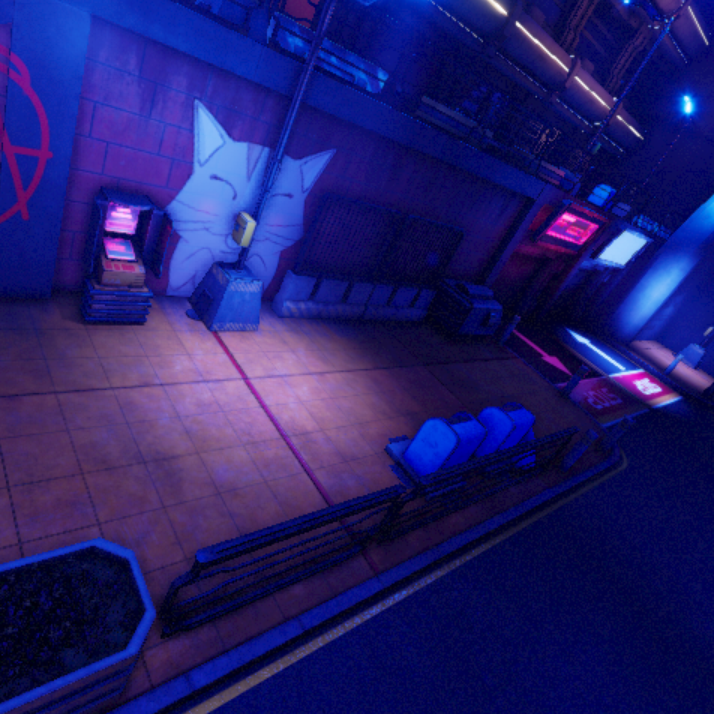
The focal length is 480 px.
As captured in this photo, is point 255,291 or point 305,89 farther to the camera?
point 255,291

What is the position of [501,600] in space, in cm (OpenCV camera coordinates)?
(203, 343, 690)

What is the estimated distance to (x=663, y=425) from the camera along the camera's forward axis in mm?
16412

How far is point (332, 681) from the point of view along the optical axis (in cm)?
497

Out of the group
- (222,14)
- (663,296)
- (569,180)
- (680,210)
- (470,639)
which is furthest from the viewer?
(680,210)

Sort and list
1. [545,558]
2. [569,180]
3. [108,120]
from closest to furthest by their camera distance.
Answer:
[108,120]
[545,558]
[569,180]

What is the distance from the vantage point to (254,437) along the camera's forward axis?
7.09 metres

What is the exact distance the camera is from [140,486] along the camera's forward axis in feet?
18.3

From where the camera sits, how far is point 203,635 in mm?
4592

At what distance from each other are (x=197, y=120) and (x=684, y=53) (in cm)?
2770

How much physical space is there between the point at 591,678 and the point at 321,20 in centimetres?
992

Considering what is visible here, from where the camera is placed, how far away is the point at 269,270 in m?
10.3

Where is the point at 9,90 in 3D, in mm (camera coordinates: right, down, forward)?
(-4270, -3273, 5708)

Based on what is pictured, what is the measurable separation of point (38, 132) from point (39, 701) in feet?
21.0

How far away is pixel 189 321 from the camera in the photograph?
8822mm

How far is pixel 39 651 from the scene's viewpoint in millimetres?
3339

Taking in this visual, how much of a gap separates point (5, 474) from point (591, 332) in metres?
23.7

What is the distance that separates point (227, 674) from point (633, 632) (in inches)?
252

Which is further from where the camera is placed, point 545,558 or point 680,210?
point 680,210

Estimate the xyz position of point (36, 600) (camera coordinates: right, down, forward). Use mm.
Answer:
(-2258, 1710, 3325)

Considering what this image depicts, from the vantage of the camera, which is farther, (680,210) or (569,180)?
(680,210)

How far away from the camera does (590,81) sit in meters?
20.7

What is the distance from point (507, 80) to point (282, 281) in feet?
48.8
